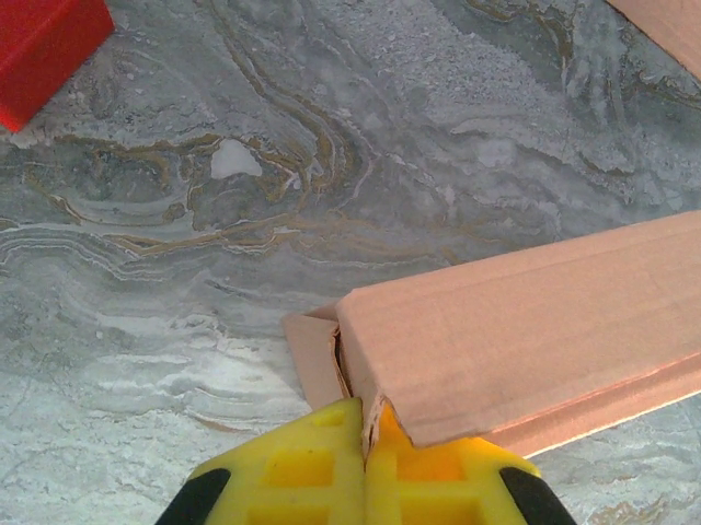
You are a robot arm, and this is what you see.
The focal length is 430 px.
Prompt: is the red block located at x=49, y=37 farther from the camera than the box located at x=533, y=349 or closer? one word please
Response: farther

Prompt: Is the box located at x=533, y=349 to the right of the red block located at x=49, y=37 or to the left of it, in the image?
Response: right

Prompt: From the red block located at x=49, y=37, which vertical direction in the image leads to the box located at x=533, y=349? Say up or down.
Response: down

